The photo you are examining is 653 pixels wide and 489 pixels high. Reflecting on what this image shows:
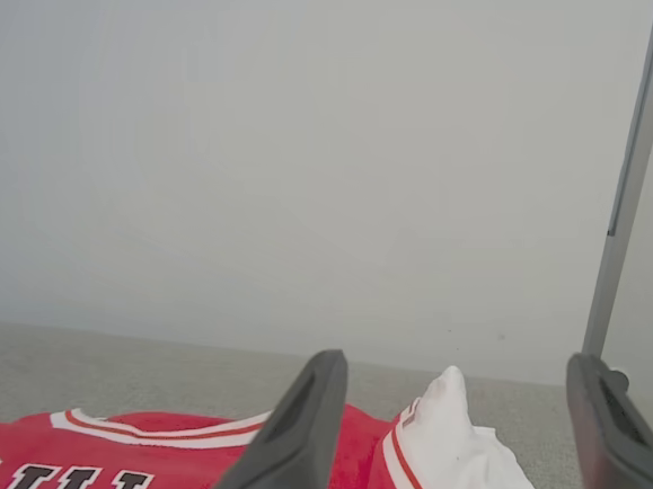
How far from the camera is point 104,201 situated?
69.3 cm

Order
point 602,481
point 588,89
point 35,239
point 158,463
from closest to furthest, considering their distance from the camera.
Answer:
point 602,481
point 158,463
point 588,89
point 35,239

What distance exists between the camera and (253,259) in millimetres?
677

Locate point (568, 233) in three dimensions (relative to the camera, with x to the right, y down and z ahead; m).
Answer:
(0.266, -0.013, 0.581)

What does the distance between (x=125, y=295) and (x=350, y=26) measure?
16.29 inches

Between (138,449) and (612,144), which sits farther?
(612,144)

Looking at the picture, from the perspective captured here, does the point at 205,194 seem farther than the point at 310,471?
Yes

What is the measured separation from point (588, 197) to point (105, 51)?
0.53 m

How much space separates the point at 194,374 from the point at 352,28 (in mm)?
359

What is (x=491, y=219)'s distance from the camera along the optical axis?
23.49 inches

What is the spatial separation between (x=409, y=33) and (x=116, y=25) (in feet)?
0.98

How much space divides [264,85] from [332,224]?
16.2 centimetres

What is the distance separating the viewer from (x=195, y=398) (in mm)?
412

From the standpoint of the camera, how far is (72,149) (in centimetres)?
68.1

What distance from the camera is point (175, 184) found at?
2.190 feet

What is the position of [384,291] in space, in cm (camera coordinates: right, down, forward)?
(6.7, 5.6, 65.6)

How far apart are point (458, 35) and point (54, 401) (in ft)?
1.51

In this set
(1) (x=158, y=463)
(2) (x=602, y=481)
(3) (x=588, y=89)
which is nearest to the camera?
(2) (x=602, y=481)

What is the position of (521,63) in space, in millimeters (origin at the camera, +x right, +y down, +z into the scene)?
(193, -182, 537)

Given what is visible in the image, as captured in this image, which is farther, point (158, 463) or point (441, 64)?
point (441, 64)

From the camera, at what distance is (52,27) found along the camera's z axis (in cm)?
63.9

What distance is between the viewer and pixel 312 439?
3.43 inches

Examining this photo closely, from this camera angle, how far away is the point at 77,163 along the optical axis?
685 mm
